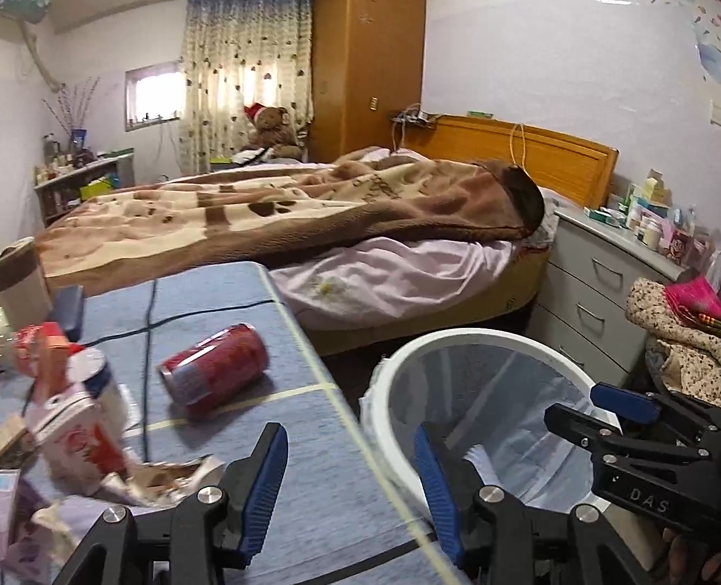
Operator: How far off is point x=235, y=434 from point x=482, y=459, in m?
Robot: Around 0.273 m
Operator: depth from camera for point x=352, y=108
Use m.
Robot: Around 1.890 m
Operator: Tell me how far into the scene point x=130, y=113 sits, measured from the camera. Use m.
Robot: Around 1.904 m
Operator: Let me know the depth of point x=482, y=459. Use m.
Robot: Around 0.332 m
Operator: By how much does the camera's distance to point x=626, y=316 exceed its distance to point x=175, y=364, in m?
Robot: Around 0.333 m
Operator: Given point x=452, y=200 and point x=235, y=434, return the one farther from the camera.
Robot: Point x=452, y=200
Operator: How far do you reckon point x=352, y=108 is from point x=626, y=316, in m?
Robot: Around 1.900 m
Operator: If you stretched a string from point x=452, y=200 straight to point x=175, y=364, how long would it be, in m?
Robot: Around 0.854 m
